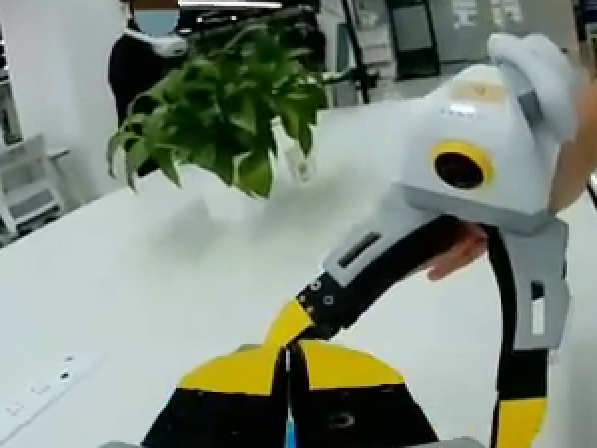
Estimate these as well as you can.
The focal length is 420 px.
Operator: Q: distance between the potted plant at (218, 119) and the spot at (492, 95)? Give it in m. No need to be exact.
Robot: 0.55 metres
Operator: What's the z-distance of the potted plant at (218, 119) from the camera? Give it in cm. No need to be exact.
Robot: 65 centimetres
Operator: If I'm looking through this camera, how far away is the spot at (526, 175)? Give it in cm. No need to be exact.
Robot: 16 centimetres
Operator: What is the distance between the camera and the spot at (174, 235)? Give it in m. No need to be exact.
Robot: 0.77 metres
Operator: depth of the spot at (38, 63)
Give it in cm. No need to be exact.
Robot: 268 centimetres
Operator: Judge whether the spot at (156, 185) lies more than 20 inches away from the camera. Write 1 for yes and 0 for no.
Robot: 1
